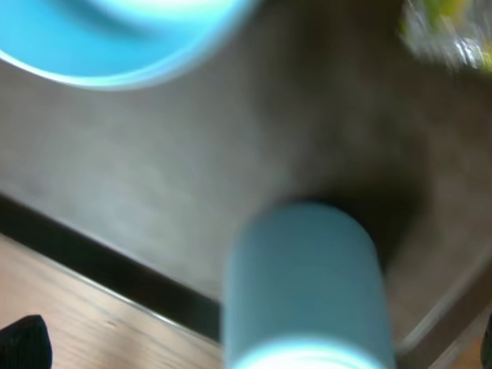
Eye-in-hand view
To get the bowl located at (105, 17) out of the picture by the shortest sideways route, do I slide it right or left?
left
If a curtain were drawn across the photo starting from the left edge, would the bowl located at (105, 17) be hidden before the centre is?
yes
